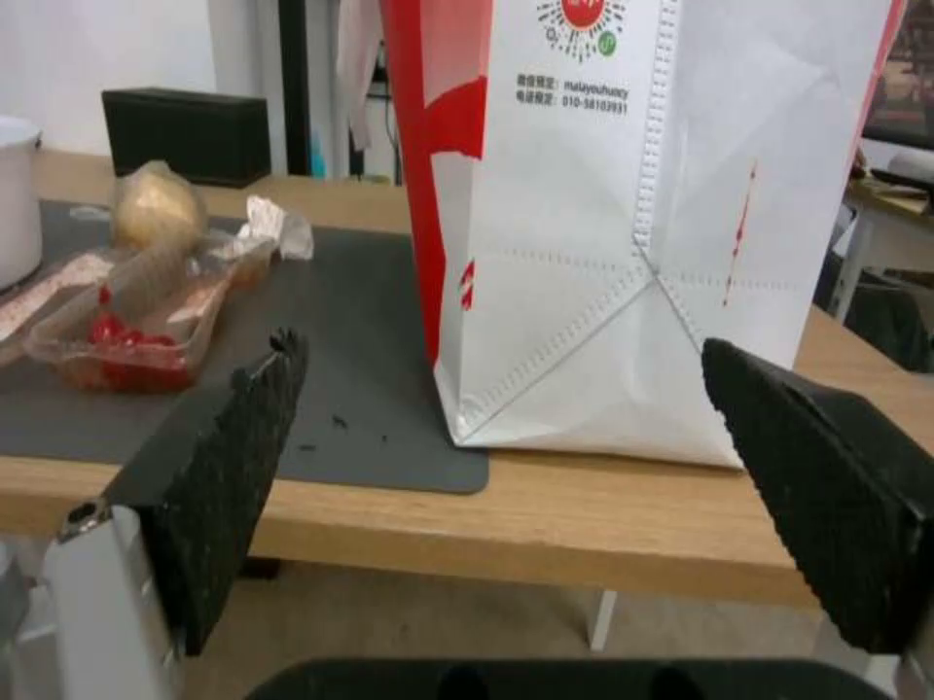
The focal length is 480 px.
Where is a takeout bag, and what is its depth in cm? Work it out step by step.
Location: (623, 225)
Edge pixels: (412, 234), (830, 234)
Size in pixels = 830 − 412 = 418 px
Actual size ≈ 24.4 cm
Distance = focal length × actual size ÷ size in pixels = 480 × 24.4 ÷ 418 = 28.0 cm
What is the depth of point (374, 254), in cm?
57.2
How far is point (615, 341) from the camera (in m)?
0.27
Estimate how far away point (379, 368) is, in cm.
37.3
